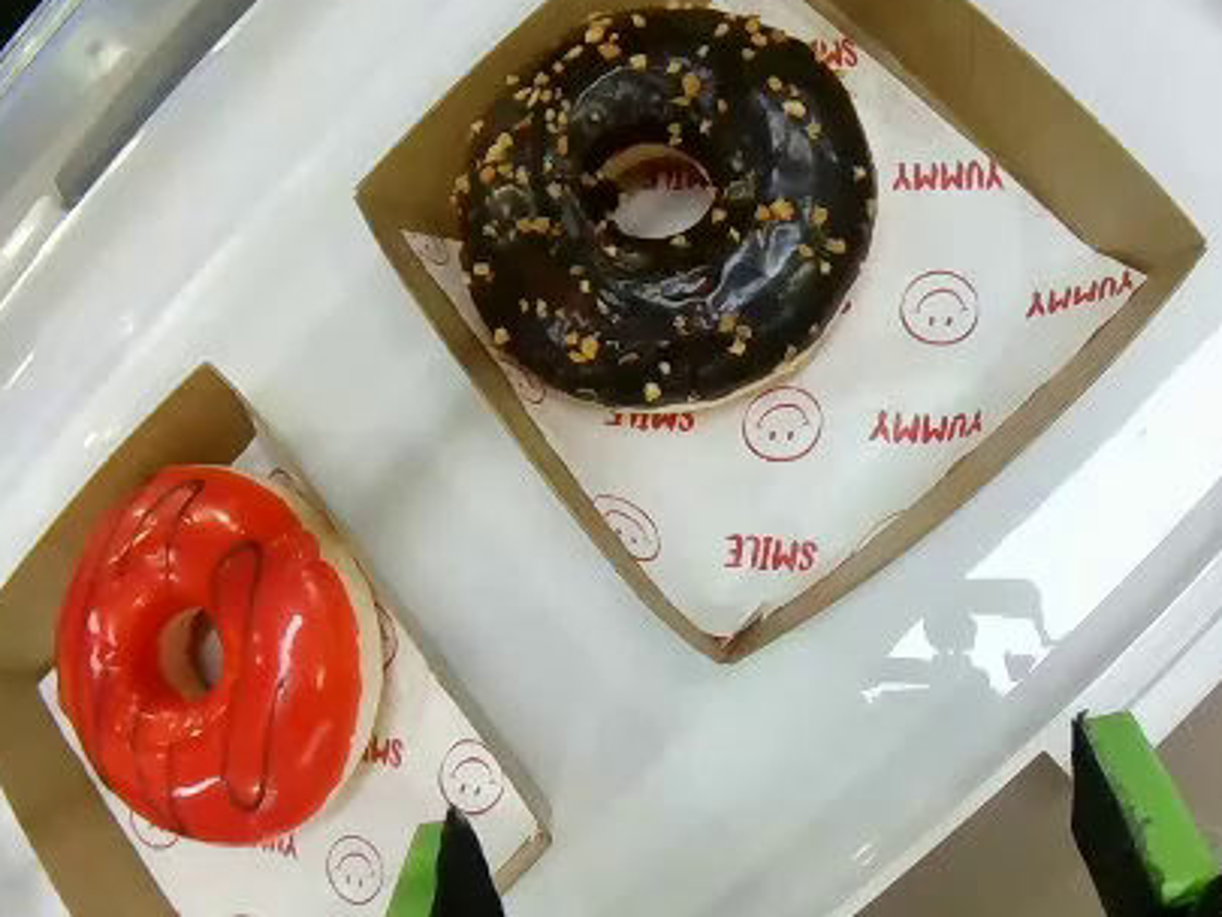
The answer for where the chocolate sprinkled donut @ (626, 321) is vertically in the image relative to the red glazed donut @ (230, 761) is up.
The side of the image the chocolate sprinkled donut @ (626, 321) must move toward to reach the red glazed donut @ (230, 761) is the left.
